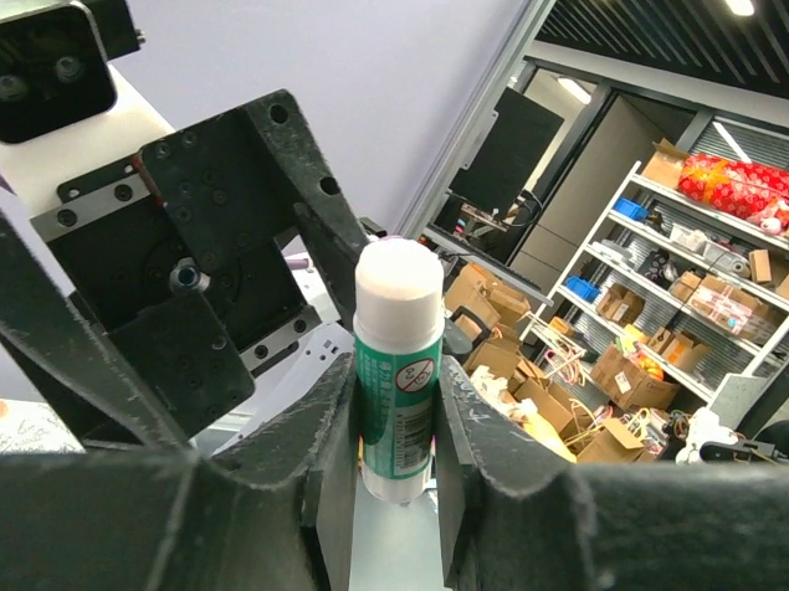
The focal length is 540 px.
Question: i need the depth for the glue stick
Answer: 10.5 centimetres.

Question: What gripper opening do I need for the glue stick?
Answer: 1.7 centimetres.

